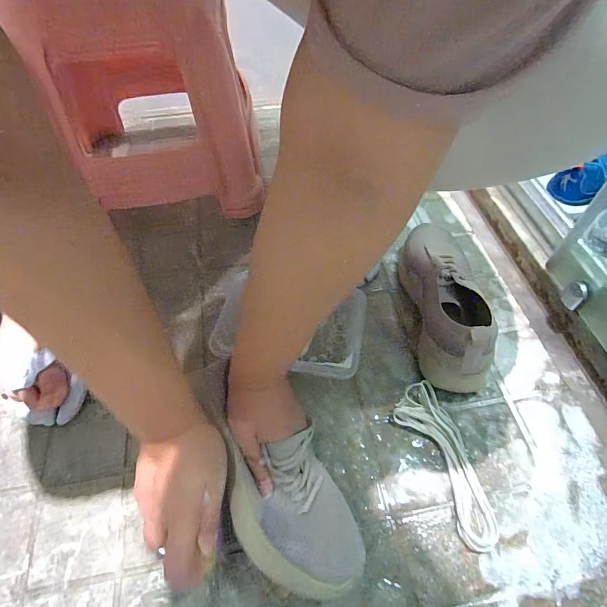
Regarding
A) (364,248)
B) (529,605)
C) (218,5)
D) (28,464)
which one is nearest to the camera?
(364,248)

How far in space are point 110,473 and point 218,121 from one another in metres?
0.48

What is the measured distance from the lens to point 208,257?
0.63m

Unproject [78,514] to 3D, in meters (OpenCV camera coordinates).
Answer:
(-0.239, 0.225, 0.414)

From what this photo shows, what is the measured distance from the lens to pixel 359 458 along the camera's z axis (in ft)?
1.47

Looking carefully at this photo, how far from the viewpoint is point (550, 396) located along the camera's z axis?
0.49 metres

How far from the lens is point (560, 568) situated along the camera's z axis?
0.38 m

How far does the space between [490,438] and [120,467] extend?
16.92 inches

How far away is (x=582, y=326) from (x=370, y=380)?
292mm

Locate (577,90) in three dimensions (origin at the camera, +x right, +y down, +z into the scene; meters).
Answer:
(0.184, -0.143, 0.262)

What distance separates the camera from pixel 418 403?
1.548ft

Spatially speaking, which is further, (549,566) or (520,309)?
(520,309)

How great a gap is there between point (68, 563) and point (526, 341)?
0.60 m

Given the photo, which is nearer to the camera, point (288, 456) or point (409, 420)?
point (288, 456)

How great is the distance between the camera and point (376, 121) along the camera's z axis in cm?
22.4

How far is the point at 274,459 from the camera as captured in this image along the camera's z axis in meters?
0.38

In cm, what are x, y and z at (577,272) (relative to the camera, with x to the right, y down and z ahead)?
(36.4, -4.0, 51.7)

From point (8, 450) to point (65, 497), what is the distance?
0.10m

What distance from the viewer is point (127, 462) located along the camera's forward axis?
44.6 centimetres

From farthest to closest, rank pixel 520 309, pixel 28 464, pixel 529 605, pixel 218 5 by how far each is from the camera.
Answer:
1. pixel 520 309
2. pixel 218 5
3. pixel 28 464
4. pixel 529 605

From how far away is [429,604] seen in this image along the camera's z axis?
1.217 feet

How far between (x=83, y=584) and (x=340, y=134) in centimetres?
46.9

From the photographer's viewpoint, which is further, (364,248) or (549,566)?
(549,566)
